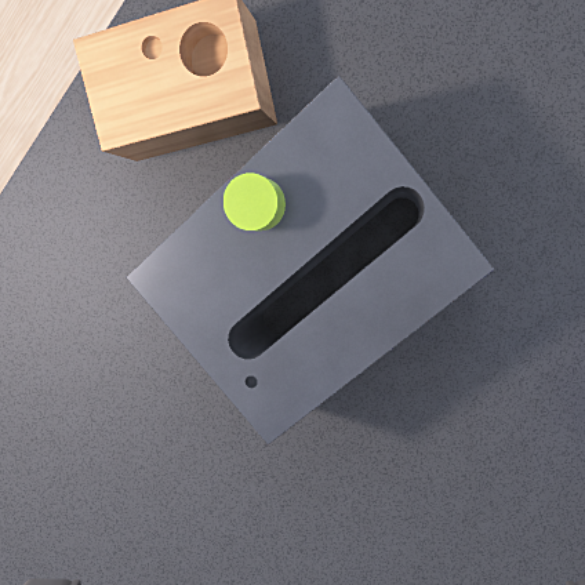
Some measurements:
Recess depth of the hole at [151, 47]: 0.5 centimeters
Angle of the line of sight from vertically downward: 12°
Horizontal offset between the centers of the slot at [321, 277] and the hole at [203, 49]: 13.6 centimeters
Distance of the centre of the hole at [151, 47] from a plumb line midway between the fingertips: 20.6 centimeters
